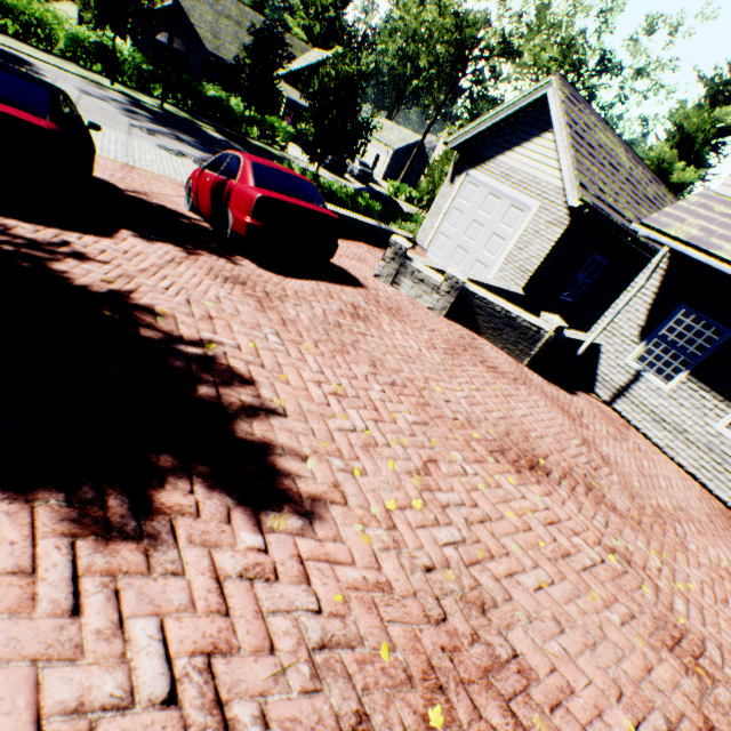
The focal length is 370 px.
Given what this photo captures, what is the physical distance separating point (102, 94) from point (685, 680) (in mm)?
26617

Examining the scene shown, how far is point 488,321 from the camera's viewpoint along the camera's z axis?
301 inches

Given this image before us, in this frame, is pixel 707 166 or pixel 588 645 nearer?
pixel 588 645

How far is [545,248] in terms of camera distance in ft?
33.2

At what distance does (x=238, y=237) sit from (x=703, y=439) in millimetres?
9695

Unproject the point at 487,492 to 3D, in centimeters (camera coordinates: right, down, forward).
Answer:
(129, 135, 386)

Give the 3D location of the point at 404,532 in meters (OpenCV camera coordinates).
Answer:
(0.32, 1.38, 3.01)

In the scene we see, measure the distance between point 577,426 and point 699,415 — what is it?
9.61 feet

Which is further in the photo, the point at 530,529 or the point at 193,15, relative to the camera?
the point at 193,15

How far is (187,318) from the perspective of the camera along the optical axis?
4.05m

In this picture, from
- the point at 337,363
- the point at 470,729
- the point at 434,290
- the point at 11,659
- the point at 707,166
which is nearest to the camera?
the point at 11,659

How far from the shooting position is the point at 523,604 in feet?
9.78

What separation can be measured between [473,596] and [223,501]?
6.63 ft

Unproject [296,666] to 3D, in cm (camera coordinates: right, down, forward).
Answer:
(-38, 166, 201)

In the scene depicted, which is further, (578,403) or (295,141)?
(295,141)

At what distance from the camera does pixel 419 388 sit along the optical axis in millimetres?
4961

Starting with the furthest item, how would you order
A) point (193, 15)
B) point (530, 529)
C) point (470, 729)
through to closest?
1. point (193, 15)
2. point (530, 529)
3. point (470, 729)

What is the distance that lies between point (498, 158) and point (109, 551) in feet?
43.8

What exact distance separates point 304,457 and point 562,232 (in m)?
9.81

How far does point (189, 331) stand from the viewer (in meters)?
3.88

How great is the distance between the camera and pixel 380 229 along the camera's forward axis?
1306 centimetres

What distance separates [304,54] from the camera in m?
35.7

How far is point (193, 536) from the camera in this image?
231 centimetres
